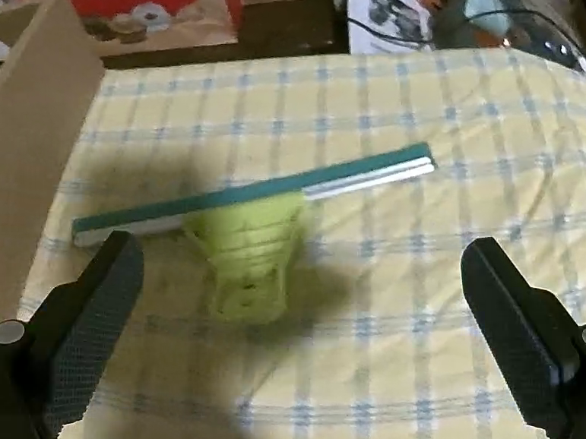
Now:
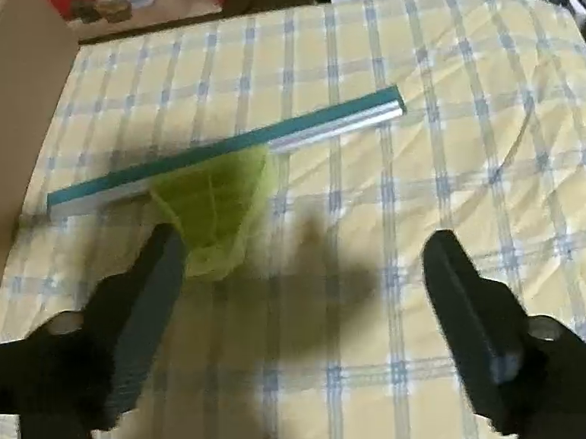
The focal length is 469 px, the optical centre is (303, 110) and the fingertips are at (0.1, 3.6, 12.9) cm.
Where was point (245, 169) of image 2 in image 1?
[281, 214]
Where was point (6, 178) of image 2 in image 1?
[30, 198]
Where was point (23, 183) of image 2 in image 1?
[46, 205]
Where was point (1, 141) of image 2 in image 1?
[28, 161]
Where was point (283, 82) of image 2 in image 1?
[317, 129]
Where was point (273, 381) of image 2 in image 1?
[304, 416]
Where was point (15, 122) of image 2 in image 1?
[42, 143]
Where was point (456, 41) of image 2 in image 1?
[482, 101]
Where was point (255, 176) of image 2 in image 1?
[291, 221]
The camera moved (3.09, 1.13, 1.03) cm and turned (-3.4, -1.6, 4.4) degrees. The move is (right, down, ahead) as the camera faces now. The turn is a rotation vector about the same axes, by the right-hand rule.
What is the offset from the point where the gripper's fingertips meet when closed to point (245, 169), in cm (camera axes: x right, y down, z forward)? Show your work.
Same point in image 1: (281, 214)
Lens distortion: small
With the camera's turn undone = (281, 214) rotated by (3.4, 1.6, -4.4) degrees = (301, 186)
Disparity in x = 301 − 245 = 56 px
Pixels from centre = 301 − 303 = -2 px
Depth = (focal length × move right − pixels from centre × move ahead) / disparity = (469 × 3.09 − (-2) × 1.03) / 56 = (1449.21 − (-2.06)) / 56 = 1451.27 / 56 = 25.9 cm
Right of the camera = (x − centre x) × depth / focal length = (245 − 303) × 25.9 / 469 = -3.2 cm
Down from the camera = (y − centre y) × depth / focal length = (169 − 110) × 25.9 / 469 = 3.3 cm
Offset = (right, down, depth) − fingertips = (-3.2, 3.3, 25.9) − (0.1, 3.6, 12.9) = (-3.3, -0.3, 13.0) cm
Is that point where the fingertips would close? no
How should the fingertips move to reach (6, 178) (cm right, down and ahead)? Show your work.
Same point in image 1: (30, 198)
Lens distortion: too large to triangulate
Estimated depth ≈ 26.9 cm
Right of the camera ≈ -20.1 cm
Down from the camera ≈ 4.6 cm
Offset = (right, down, depth) − fingertips = (-20.1, 4.6, 26.9) − (0.1, 3.6, 12.9) = (-20.2, 1.0, 14.0) cm
Is that point where the fingertips would close? no
